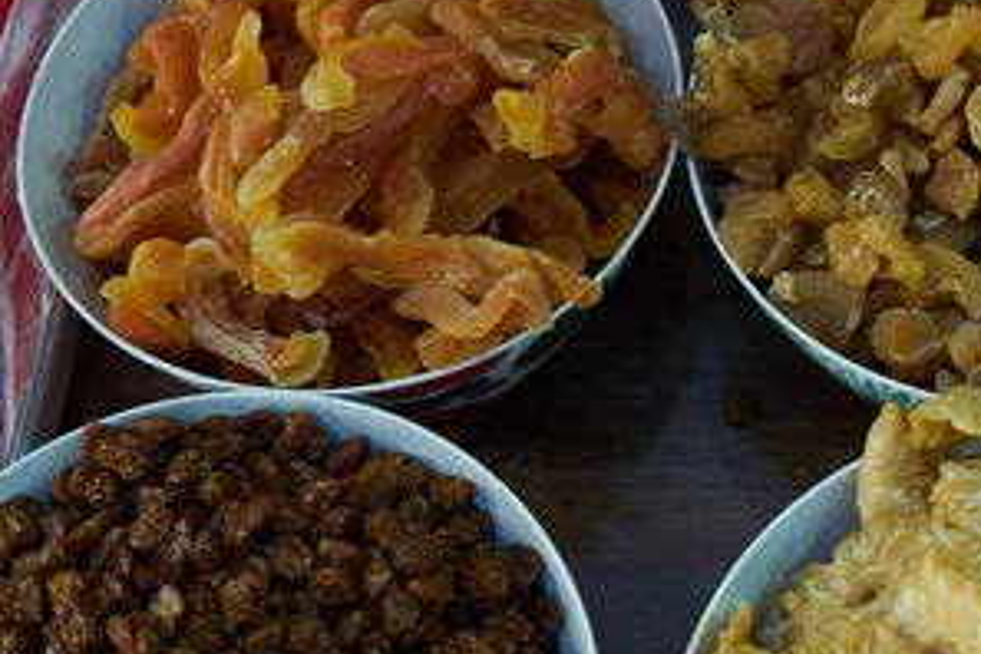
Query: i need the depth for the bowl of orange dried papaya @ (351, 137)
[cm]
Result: around 82.1 cm
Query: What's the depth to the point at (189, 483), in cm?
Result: around 78.9 cm
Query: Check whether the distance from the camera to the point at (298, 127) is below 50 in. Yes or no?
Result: yes
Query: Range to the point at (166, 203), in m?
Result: around 0.837 m
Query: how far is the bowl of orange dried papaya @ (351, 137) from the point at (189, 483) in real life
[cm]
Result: around 11.9 cm
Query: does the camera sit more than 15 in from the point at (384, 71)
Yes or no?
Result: yes
